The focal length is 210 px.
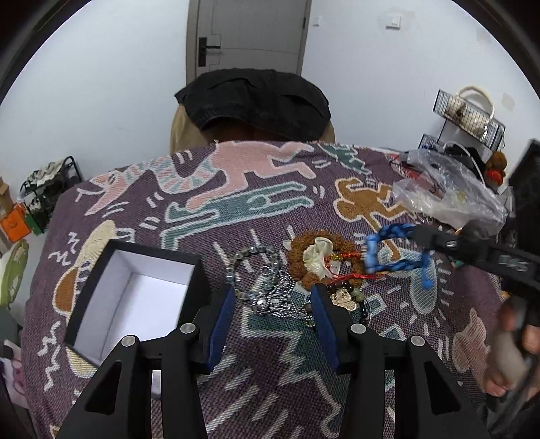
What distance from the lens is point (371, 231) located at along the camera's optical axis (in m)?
0.281

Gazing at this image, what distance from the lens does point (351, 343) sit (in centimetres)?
7.0

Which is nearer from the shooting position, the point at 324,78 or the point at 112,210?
the point at 112,210

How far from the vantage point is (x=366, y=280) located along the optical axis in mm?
224

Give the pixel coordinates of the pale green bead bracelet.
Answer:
(350, 297)

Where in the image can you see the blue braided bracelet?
(398,249)

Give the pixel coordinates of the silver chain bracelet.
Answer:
(267,287)

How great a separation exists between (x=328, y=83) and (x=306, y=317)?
1438 mm

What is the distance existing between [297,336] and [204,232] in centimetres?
16.3

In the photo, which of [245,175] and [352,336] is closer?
[352,336]

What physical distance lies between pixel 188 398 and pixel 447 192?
421 millimetres

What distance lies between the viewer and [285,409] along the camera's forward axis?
0.128 metres

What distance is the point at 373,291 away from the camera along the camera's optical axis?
21.5 cm

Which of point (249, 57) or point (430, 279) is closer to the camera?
point (430, 279)

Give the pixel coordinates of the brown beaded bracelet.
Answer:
(303, 260)

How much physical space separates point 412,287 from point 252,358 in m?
0.213

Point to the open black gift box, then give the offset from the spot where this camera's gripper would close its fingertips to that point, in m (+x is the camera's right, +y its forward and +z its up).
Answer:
[135,297], offset (-0.145, 0.048, -0.031)

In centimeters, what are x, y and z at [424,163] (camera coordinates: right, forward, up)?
(31.4, 32.6, 14.8)

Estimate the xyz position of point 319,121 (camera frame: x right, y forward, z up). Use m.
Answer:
(0.144, 0.558, 0.346)

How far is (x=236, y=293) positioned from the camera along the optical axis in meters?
0.198

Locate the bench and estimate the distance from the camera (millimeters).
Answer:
(270, 399), 134 millimeters

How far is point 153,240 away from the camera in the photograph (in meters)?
0.234

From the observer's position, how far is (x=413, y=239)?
0.474ft
